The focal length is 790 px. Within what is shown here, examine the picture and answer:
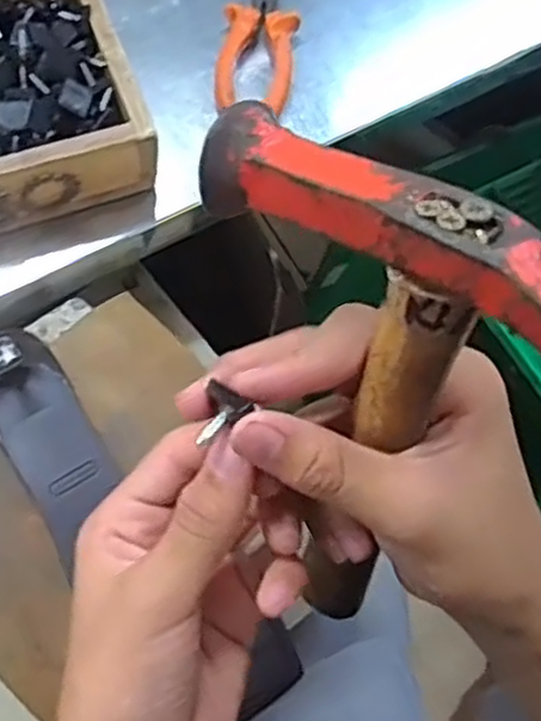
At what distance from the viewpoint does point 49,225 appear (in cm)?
49.1

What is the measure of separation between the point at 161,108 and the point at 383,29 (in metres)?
0.18

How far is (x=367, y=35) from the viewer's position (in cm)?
58.2

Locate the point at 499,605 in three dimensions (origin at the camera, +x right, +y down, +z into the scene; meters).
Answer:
(0.074, 0.081, 0.283)

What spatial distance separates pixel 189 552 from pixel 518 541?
4.18 inches

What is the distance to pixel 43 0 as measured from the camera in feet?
1.55

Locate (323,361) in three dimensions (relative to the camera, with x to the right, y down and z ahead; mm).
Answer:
(15, -1, 251)

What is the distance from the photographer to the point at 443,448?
0.860 ft

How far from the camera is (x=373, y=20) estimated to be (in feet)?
1.92

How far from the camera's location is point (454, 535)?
26.1 centimetres

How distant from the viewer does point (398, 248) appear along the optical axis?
211 millimetres

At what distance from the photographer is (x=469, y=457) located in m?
0.26

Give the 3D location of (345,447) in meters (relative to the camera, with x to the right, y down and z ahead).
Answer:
(0.022, 0.026, 0.254)

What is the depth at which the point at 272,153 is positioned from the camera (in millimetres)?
229
